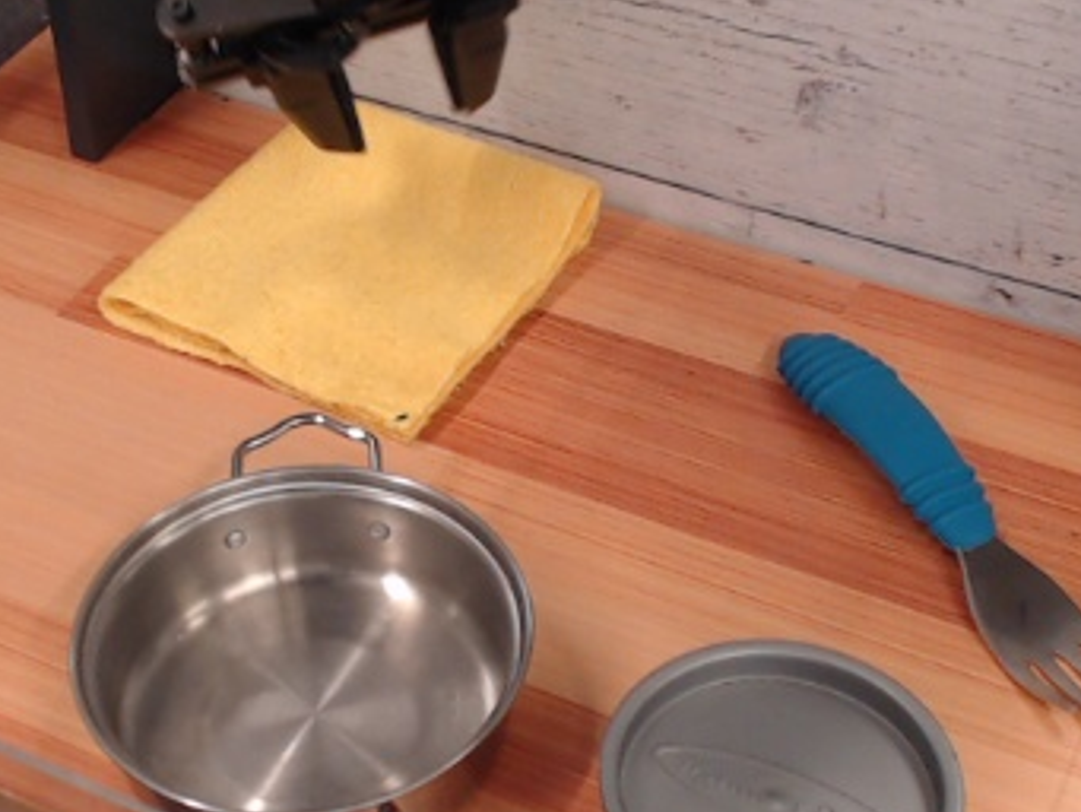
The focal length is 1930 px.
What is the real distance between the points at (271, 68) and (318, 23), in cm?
1.8
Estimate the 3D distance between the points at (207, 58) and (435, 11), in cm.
5.9
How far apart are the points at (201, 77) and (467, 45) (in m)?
0.07
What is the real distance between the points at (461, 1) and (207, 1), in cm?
6.3
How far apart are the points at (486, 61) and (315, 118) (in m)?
0.05
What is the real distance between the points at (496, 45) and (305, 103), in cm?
5.1
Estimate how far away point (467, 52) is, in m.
0.49
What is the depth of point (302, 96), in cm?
49.1
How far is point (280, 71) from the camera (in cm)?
47.8
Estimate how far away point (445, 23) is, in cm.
48.6
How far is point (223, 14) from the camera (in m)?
0.47
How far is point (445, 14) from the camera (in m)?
0.48
